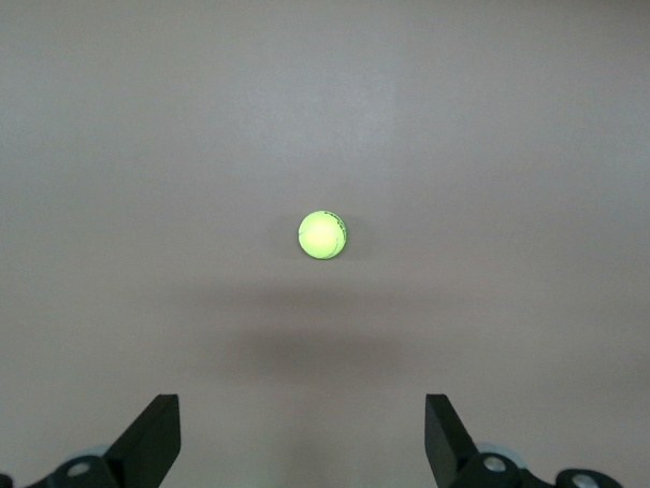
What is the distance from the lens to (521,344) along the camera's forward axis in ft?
1.86

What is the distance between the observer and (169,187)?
542mm

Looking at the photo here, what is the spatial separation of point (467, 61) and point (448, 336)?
359mm

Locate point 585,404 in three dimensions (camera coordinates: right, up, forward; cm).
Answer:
(36.9, -22.8, 58.1)

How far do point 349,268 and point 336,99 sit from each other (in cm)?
21.7

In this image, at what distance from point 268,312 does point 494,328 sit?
31.1 centimetres

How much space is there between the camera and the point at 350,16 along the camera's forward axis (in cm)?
50.7

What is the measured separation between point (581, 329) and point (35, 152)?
0.76m

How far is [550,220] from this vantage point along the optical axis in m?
0.54

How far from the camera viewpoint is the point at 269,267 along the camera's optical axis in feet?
1.84

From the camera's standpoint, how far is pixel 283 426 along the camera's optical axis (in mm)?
597

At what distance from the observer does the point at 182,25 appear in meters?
0.51

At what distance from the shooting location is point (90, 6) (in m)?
0.51

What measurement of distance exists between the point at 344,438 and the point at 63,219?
49.0 cm

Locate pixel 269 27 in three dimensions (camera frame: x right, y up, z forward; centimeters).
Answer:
(-6.9, 26.7, 51.0)

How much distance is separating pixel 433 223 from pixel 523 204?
11.9 cm

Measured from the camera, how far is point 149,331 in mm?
576

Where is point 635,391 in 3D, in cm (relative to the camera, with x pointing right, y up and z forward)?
(43.7, -20.8, 57.5)
